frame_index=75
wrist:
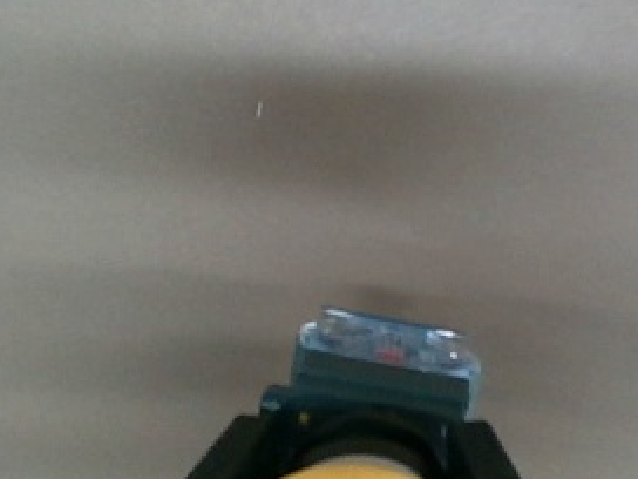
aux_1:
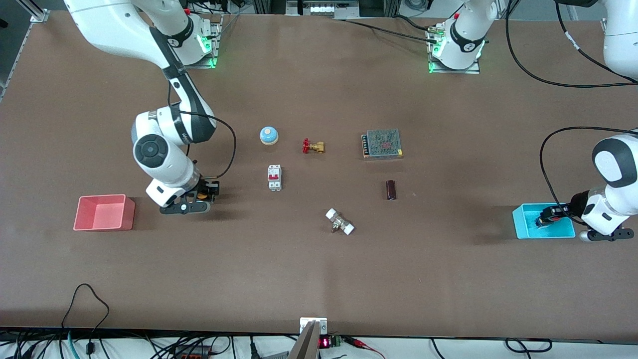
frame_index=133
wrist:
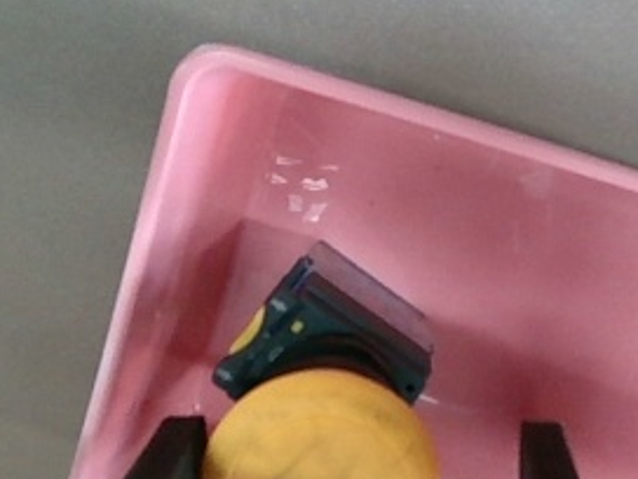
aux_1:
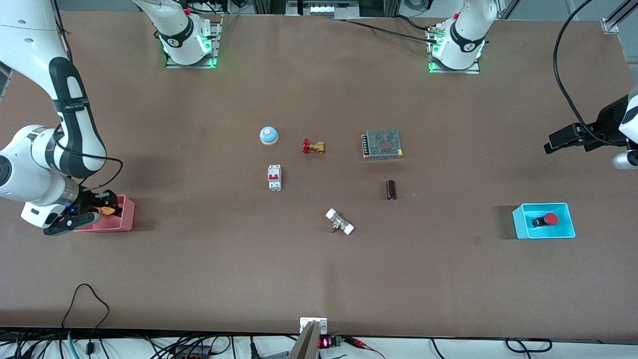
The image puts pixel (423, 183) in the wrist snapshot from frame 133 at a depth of 218 mm.
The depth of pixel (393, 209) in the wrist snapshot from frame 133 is 221 mm.
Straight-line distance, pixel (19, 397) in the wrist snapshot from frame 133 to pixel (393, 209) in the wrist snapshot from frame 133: 107 mm.
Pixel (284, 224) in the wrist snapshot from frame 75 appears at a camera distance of 235 mm.
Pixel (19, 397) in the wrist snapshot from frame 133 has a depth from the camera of 246 mm.
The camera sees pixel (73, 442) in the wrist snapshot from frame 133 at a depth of 248 mm.
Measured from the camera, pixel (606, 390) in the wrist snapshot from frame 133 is 228 mm away.
